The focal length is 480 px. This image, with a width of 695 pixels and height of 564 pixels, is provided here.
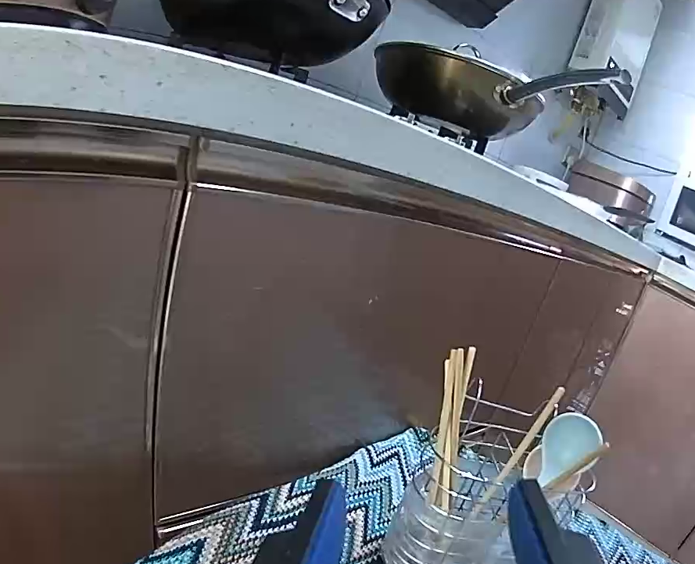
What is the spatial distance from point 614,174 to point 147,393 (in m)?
1.563

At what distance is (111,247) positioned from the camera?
0.281 meters

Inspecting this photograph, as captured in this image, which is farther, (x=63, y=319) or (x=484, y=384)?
(x=484, y=384)

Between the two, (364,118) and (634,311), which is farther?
(634,311)

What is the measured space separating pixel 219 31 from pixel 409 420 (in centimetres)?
54.6

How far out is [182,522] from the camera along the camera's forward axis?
39.7cm

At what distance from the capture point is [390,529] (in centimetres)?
35.7

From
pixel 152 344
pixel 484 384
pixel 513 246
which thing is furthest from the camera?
pixel 484 384

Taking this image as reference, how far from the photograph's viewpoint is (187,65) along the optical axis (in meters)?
0.259

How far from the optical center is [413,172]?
1.350ft

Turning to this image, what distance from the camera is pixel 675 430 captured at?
982mm

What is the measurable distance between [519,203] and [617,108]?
1.367 m

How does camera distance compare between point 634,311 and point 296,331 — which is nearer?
point 296,331

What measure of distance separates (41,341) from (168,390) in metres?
0.113

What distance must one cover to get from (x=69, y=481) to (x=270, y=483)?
21.7cm

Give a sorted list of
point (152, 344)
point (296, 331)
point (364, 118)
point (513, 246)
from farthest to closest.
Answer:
point (513, 246) > point (296, 331) > point (364, 118) > point (152, 344)

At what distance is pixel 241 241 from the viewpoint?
342 millimetres

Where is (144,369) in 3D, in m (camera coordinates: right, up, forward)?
(-0.151, -0.058, 0.327)

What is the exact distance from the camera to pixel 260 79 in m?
0.293

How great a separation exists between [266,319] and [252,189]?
0.110 meters

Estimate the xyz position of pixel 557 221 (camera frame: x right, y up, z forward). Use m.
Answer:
(0.282, 0.091, 0.609)

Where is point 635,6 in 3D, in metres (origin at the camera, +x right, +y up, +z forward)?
(0.933, 1.038, 1.269)

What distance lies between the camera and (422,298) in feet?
1.650
